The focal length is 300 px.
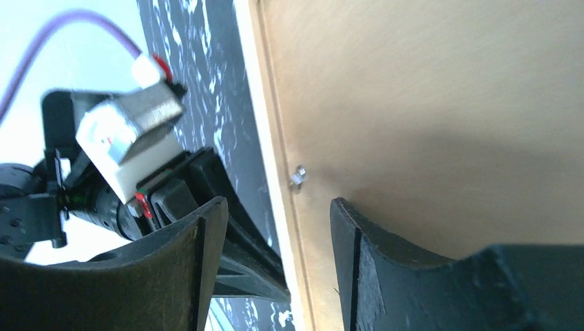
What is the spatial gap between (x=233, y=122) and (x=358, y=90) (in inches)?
6.47

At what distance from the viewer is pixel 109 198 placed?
231mm

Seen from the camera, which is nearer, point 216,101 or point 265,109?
point 265,109

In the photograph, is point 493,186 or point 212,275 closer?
point 493,186

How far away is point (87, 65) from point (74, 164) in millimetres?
330

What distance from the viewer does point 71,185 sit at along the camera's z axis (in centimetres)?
23.8

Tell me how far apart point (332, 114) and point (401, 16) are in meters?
0.05

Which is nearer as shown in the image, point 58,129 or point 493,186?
point 493,186

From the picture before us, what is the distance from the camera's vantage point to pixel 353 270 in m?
0.10

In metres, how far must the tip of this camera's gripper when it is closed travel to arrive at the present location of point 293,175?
0.04

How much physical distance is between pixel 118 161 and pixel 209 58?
0.15 meters

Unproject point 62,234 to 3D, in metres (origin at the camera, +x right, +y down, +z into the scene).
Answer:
(-0.175, 0.050, 0.224)

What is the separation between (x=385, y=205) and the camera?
13.3cm

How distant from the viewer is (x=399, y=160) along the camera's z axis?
121mm

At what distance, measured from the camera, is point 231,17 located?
0.732 ft

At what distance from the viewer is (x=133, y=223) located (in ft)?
0.66

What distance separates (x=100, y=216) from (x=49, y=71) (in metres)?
0.36

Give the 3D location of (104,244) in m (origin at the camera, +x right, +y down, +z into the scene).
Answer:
(-0.351, 0.141, 0.551)

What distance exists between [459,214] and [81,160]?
0.26 meters

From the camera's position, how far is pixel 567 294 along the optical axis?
31mm

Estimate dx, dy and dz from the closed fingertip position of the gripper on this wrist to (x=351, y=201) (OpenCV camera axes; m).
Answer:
(0.038, -0.001, 0.003)

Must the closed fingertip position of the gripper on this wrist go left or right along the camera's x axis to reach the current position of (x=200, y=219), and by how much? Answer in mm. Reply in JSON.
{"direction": "left", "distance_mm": 26}

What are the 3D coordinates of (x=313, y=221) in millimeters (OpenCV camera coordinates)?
(13, 33, 187)

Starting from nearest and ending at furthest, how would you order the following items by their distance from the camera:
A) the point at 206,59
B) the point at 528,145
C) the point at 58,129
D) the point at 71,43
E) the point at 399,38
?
1. the point at 528,145
2. the point at 399,38
3. the point at 58,129
4. the point at 206,59
5. the point at 71,43

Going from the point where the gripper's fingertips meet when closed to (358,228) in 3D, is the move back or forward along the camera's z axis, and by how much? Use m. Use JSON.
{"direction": "back", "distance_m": 0.051}

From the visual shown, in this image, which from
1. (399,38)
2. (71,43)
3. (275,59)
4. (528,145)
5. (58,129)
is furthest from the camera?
(71,43)

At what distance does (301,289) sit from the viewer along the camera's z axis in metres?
0.21
